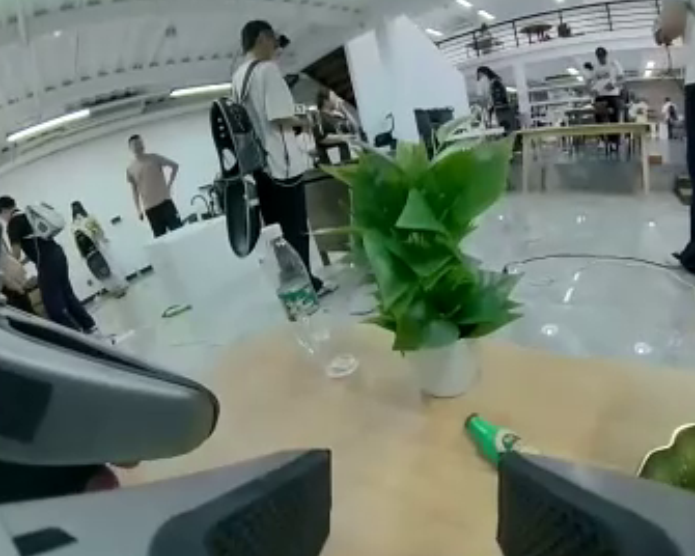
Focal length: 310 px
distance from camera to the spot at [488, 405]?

~33 centimetres.

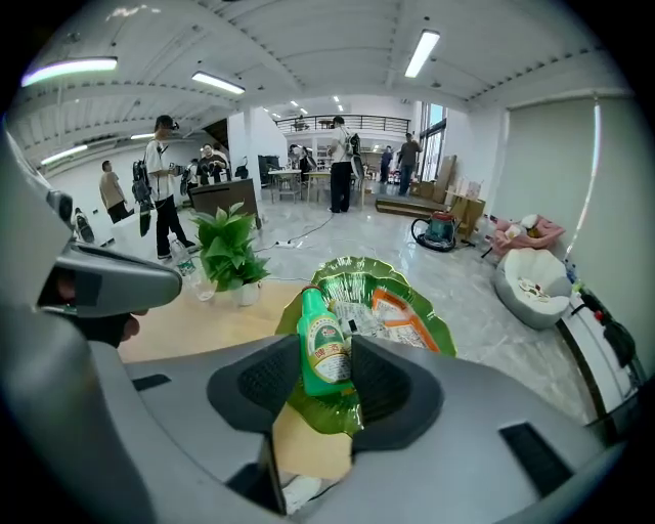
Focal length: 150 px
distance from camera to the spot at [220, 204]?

~167 centimetres.

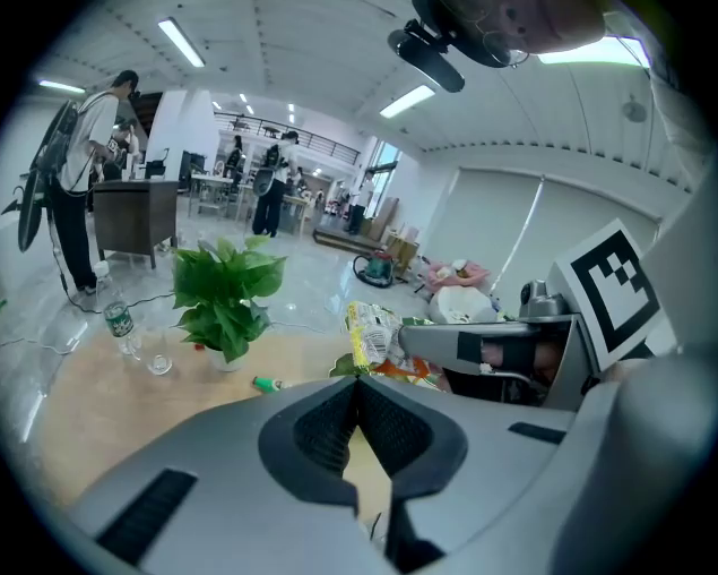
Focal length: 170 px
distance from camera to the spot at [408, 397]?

~7 centimetres.

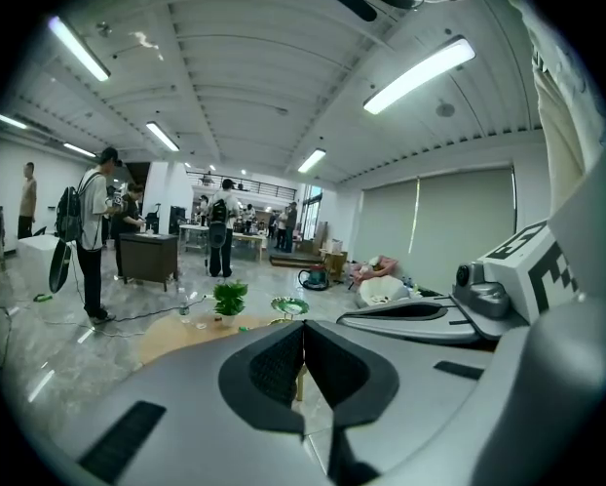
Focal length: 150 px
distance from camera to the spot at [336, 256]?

~343 centimetres.

